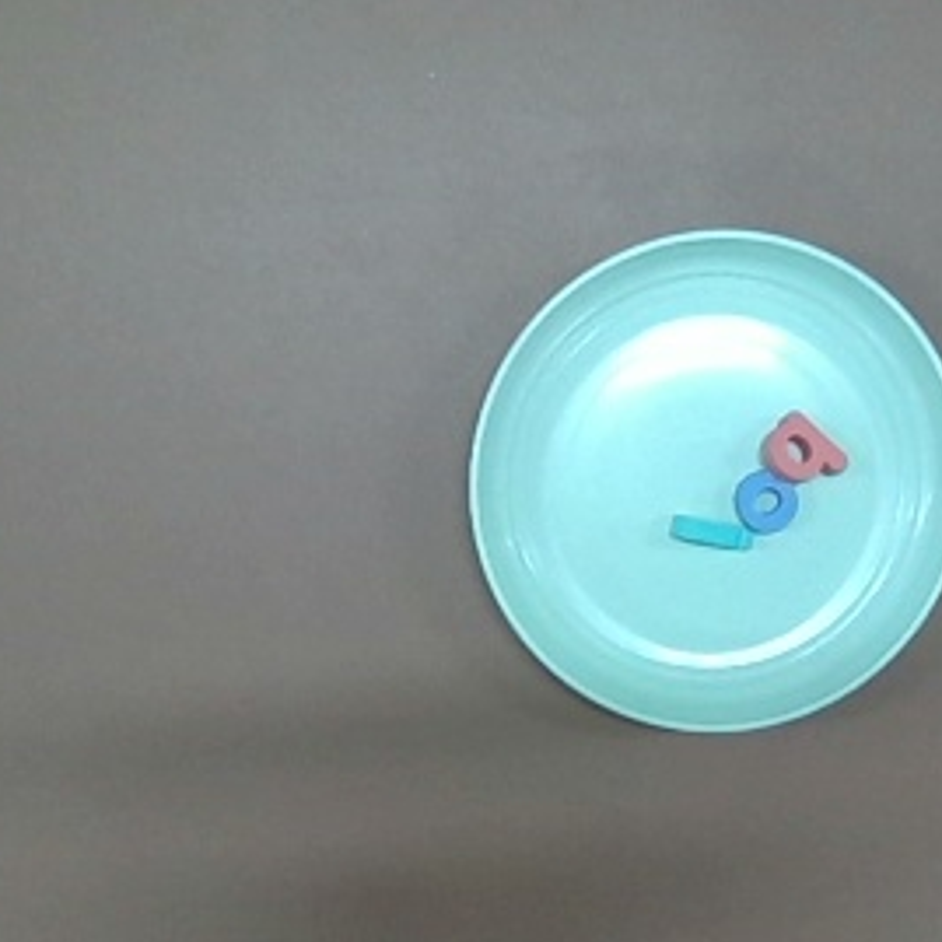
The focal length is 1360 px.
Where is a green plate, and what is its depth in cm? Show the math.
Position in the image: (635, 404)
Endpoints: (719, 232), (719, 730)
Apparent span = 730 - 232 = 498 px
Physical span ~ 19.7 cm
Depth = focal length * physical span / apparent span = 1360 * 19.7 / 498 = 53.8 cm
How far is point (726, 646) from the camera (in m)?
0.566
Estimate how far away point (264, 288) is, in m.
0.545
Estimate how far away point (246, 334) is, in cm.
54.7
